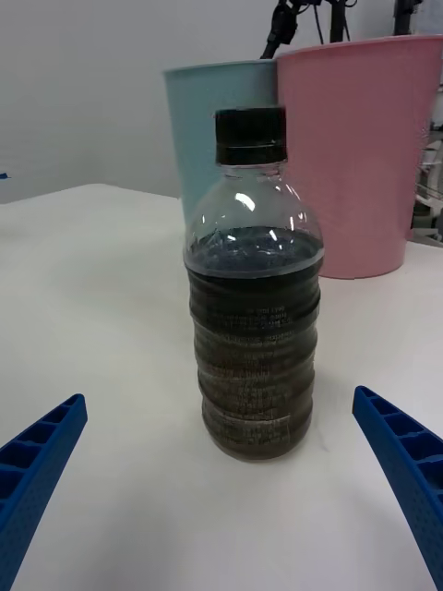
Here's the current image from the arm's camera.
The physical width of the bottle comes out to 6 centimetres.
The estimated depth of the bottle from the camera is 16 centimetres.
